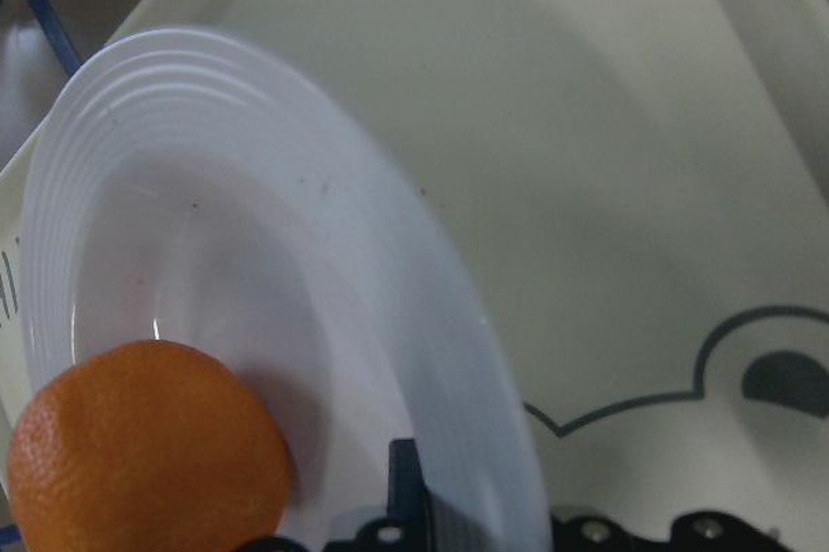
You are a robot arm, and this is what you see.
### In the approach direction, what's the distance between the fingertips and the plate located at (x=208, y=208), in inches? Digits only.
0.7

### Gripper needs to go left or right to reach the plate?
left

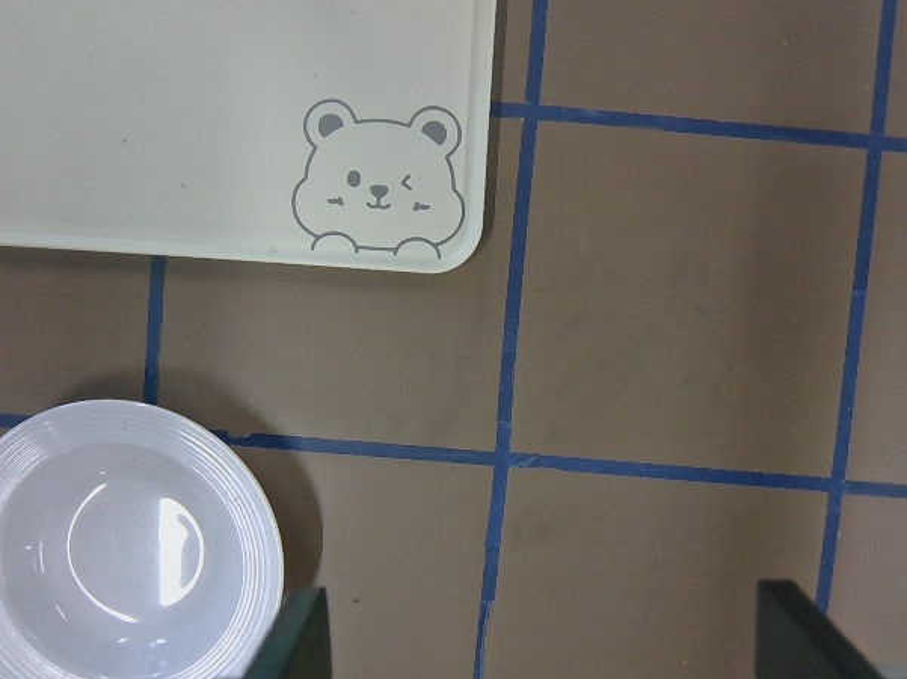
### In the approach direction, what's the distance between the fingertips and the plate located at (x=142, y=546), in inches? Digits only.
12.4

### Gripper needs to go left or right to reach the plate located at (x=142, y=546)?
left

